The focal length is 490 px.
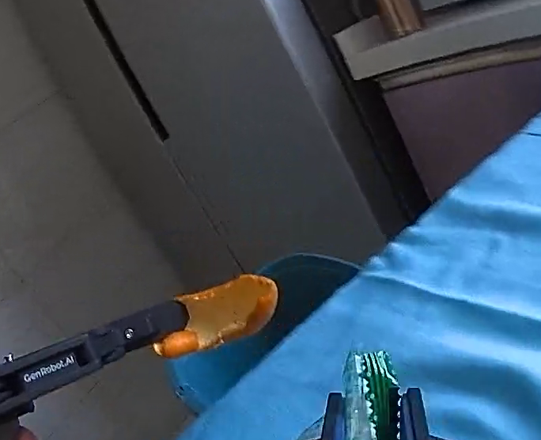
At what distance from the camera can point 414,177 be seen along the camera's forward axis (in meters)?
0.862

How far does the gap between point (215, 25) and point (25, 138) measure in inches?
33.73

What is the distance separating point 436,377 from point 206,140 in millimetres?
868

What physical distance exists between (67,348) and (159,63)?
867 mm

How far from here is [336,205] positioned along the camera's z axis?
33.85 inches

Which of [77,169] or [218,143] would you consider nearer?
[218,143]

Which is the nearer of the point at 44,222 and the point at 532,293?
the point at 532,293

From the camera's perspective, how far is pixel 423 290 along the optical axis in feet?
0.899

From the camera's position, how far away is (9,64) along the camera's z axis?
1306 millimetres

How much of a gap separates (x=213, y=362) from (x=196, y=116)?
0.604 metres

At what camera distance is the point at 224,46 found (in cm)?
80.9

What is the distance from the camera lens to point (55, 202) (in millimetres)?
1398

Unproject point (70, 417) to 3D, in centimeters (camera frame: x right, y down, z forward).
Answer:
(-65.9, 58.6, 136.1)

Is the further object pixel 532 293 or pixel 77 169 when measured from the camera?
pixel 77 169

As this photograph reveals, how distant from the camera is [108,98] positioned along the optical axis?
47.36 inches

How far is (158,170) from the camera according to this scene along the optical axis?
1.245 meters

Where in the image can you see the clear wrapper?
(372, 415)

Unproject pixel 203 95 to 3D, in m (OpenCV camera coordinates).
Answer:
(-0.136, -0.244, 0.932)
